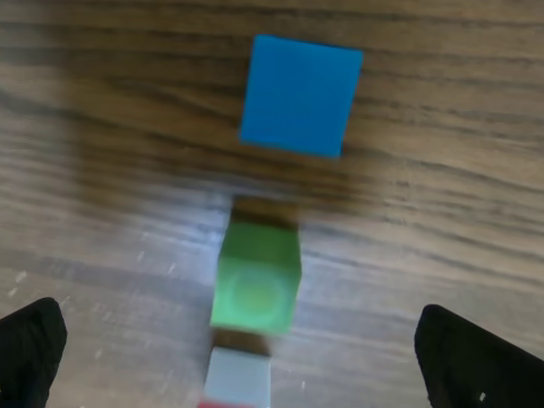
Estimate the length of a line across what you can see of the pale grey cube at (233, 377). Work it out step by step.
Actual span ~ 2.6 cm
Opposite edges: (206, 375), (270, 382)
Span in pixels = sqrt((270 - 206)**2 + (382 - 375)**2) = 64 px
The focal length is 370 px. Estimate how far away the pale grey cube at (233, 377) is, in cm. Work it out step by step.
Distance from the camera = focal length * actual span / span in pixels = 370 * 2.6 / 64 = 15.0 cm
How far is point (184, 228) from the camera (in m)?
0.139
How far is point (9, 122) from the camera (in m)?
0.129
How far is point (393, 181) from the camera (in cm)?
12.5
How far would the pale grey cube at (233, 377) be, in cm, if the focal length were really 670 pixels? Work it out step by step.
Distance from the camera = focal length * actual span / span in pixels = 670 * 2.6 / 64 = 27.2 cm
